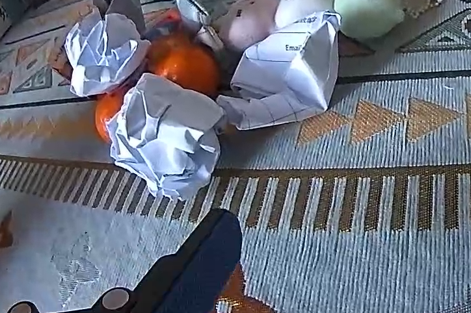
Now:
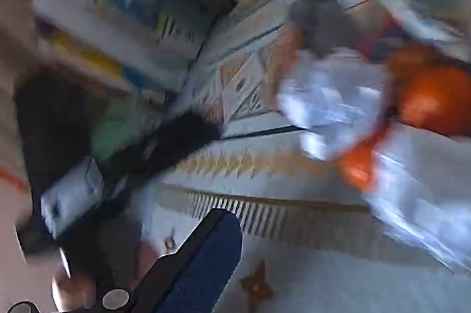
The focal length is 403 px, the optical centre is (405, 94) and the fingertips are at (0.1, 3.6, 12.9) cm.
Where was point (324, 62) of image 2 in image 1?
[107, 15]
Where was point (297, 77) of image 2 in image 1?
[82, 25]
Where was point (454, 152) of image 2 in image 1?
[182, 96]
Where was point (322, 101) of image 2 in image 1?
[96, 44]
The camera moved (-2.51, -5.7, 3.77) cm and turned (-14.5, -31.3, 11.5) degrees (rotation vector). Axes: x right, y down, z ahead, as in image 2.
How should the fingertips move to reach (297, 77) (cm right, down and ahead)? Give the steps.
Match in image 1: (82, 25)
Lens distortion: significant, but it mostly cancels in the depth
Corrected for the turn = (82, 25) rotated by (14.5, 31.3, -11.5) degrees = (330, -23)
Disparity in y = -23 - 77 = -100 px
Pixels from centre = -23 - 94 = -117 px
Depth = (focal length * move down - pixels from centre * move ahead) / disparity = (403 * (-5.7) - (-117) * 3.77) / (-100) = (-2297.1 - (-441.09)) / (-100) = -1856.01 / (-100) = 18.6 cm
Right of the camera = (x - centre x) * depth / focal length = (297 - 405) * 18.6 / 403 = -5.0 cm
Down from the camera = (y - centre y) * depth / focal length = (77 - 94) * 18.6 / 403 = -0.8 cm
Offset = (right, down, depth) - fingertips = (-5.0, -0.8, 18.6) - (0.1, 3.6, 12.9) = (-5.1, -4.4, 5.7) cm
Would closing now pinch that exact spot? no
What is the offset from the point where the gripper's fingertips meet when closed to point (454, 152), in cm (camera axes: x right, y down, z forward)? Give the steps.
Match in image 1: (182, 96)
Lens distortion: significant, but it mostly cancels in the depth
Corrected for the turn = (182, 96) rotated by (14.5, 31.3, -11.5) degrees = (414, 16)
Disparity in y = 16 - 152 = -136 px
Pixels from centre = 16 - 94 = -78 px
Depth = (focal length * move down - pixels from centre * move ahead) / disparity = (403 * (-5.7) - (-78) * 3.77) / (-136) = (-2297.1 - (-294.06)) / (-136) = -2003.04 / (-136) = 14.7 cm
Right of the camera = (x - centre x) * depth / focal length = (454 - 405) * 14.7 / 403 = 1.8 cm
Down from the camera = (y - centre y) * depth / focal length = (152 - 94) * 14.7 / 403 = 2.1 cm
Offset = (right, down, depth) - fingertips = (1.8, 2.1, 14.7) - (0.1, 3.6, 12.9) = (1.7, -1.5, 1.8) cm
Would closing now pinch that exact spot? no
